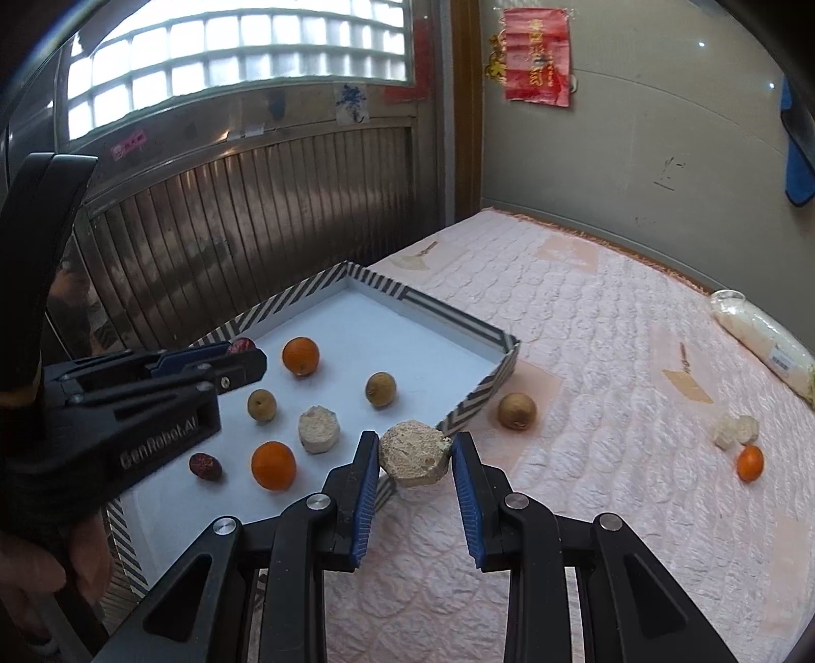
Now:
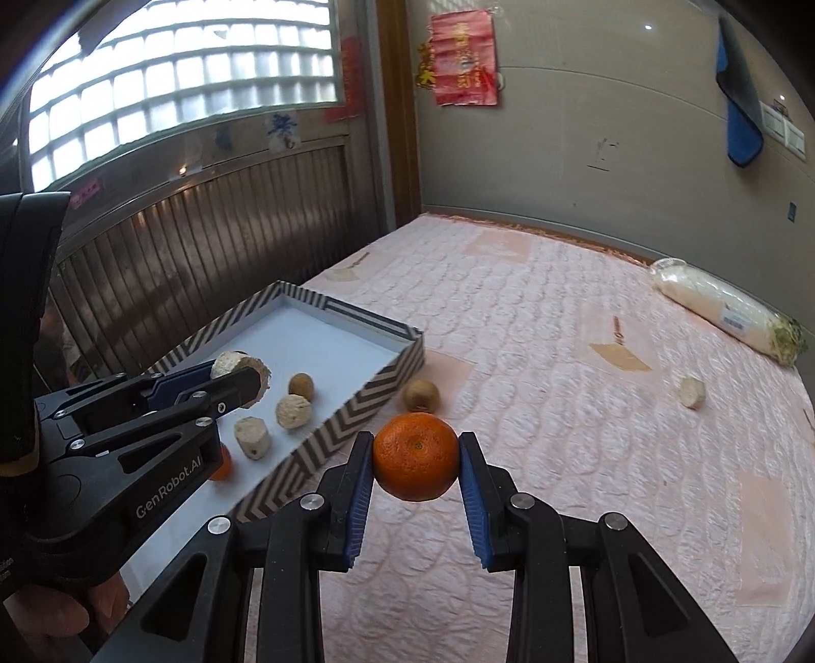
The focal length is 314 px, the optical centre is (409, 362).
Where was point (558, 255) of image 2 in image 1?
[625, 270]
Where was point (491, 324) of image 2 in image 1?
[573, 337]
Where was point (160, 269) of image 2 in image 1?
[206, 234]
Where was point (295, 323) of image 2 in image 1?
[363, 311]
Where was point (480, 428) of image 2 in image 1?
[573, 450]
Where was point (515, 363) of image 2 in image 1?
[600, 383]
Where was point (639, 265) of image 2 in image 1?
[697, 291]
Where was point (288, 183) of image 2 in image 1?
[352, 158]
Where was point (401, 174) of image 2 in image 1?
[464, 165]
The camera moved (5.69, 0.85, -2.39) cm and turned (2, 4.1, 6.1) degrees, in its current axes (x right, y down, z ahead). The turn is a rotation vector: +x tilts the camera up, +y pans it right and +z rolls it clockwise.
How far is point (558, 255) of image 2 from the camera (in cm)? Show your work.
In image 1: (625, 270)
Lens distortion: too large to triangulate
Depth: about 47.1 cm
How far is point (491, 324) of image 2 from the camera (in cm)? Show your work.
In image 1: (573, 337)
Lens distortion: too large to triangulate
Depth: about 33.1 cm
